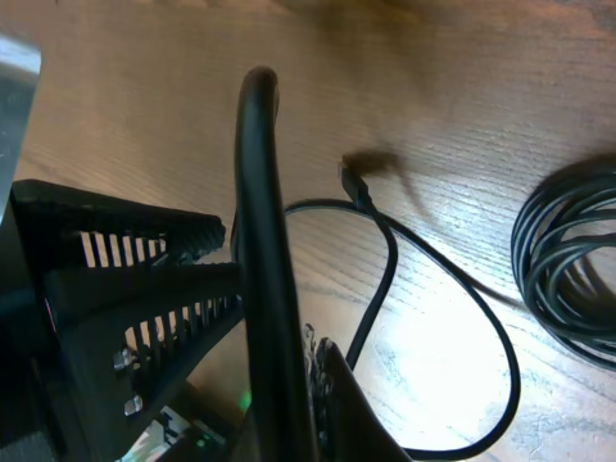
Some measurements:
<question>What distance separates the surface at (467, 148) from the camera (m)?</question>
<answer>0.232 m</answer>
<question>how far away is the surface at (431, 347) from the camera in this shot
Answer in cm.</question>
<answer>28.0 cm</answer>
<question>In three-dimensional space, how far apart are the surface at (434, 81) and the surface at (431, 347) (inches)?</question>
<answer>6.6 in</answer>
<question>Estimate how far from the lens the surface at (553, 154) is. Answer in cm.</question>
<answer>21.0 cm</answer>
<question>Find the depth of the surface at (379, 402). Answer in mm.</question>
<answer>317 mm</answer>
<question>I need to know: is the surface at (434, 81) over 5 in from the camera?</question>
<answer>Yep</answer>
